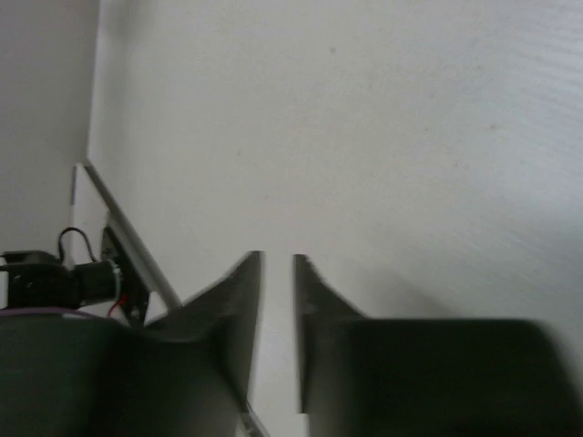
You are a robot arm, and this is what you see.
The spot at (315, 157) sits 25.2 cm from the camera.
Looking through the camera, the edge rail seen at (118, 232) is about 55.7 cm away.
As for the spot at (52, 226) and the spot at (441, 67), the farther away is the spot at (52, 226).
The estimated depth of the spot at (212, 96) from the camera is 34.5 cm.
